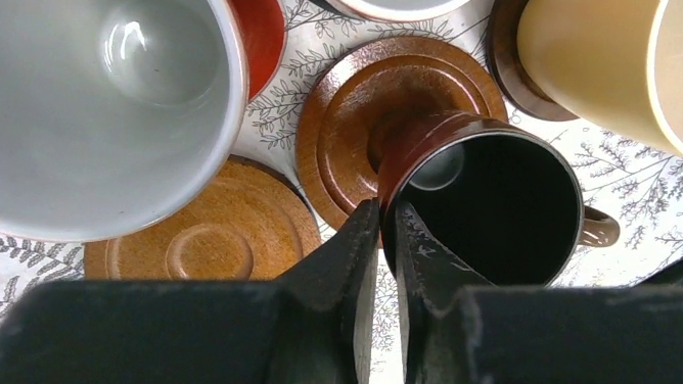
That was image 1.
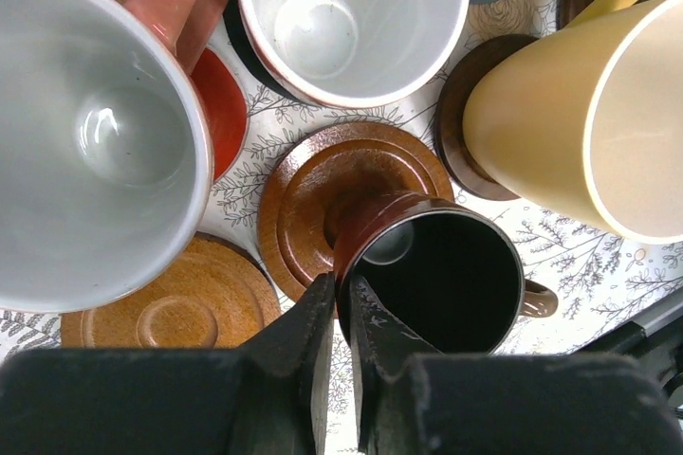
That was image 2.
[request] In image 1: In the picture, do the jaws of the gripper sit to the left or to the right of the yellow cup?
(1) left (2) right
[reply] 1
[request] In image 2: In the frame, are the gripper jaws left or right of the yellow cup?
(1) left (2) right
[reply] 1
